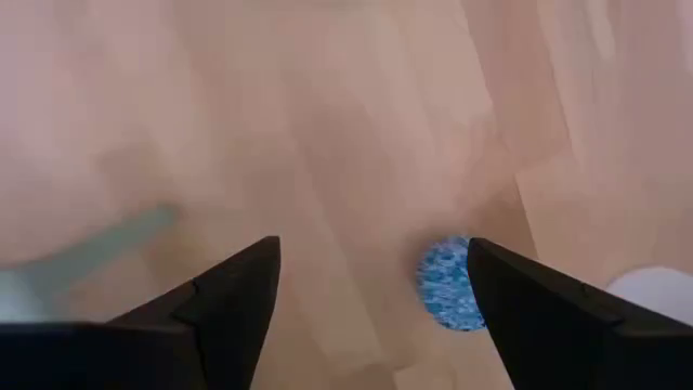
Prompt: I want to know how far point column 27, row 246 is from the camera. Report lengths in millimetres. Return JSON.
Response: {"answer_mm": 258}

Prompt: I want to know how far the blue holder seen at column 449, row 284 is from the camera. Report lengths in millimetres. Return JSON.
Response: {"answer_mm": 233}

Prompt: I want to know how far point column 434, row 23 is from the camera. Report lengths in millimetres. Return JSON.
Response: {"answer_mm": 238}

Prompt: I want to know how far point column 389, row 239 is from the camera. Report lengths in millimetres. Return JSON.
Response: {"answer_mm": 265}

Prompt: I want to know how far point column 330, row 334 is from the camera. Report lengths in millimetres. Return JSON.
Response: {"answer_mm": 279}

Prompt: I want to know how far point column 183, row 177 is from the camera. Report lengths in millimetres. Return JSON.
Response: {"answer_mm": 252}

